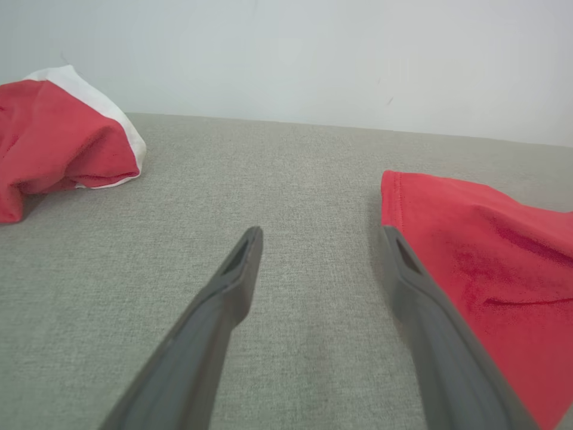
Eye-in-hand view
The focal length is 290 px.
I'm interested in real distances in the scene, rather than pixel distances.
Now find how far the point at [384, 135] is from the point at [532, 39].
16.6 in
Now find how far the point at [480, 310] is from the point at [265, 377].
5.9 in
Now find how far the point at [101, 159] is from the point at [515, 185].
16.9 in
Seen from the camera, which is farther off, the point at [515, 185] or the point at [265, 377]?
The point at [515, 185]
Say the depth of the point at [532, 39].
20.4 in
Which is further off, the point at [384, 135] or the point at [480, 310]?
The point at [384, 135]
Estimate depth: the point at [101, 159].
9.9 in
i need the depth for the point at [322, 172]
12.1 in
